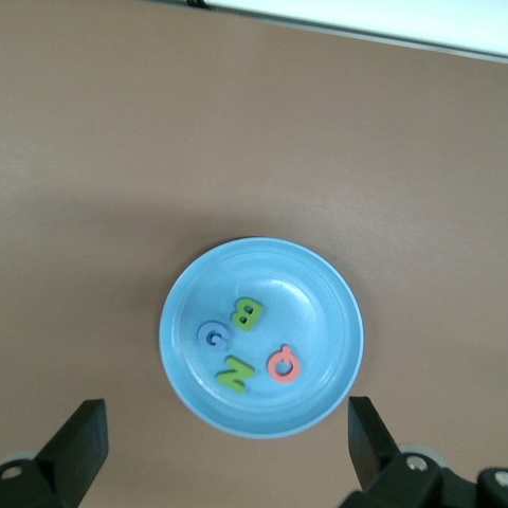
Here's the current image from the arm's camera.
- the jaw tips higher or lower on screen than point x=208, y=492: higher
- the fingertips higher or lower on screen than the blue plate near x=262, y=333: lower
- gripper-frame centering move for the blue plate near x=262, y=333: right 2.2 cm and down 4.9 cm
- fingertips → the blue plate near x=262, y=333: 25.4 cm
